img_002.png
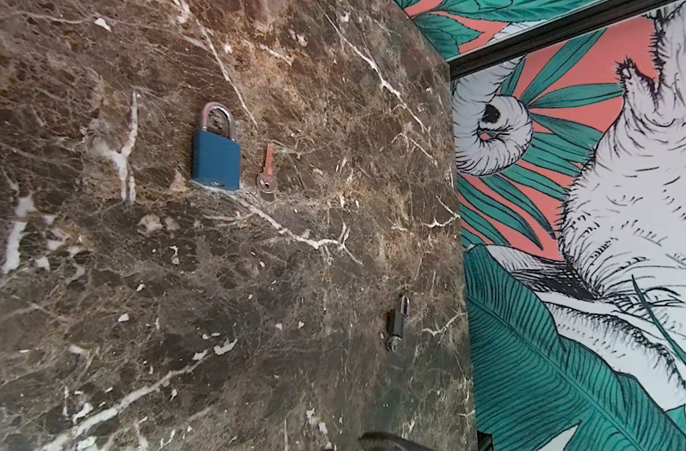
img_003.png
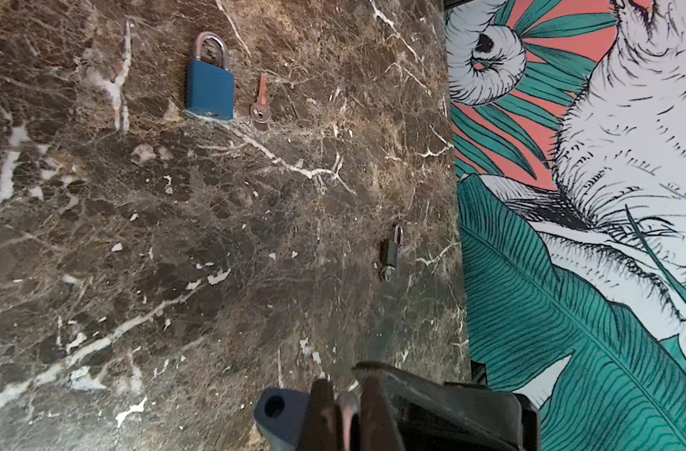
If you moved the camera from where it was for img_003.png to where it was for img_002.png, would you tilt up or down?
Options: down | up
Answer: up
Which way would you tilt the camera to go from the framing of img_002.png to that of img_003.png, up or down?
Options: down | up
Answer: down
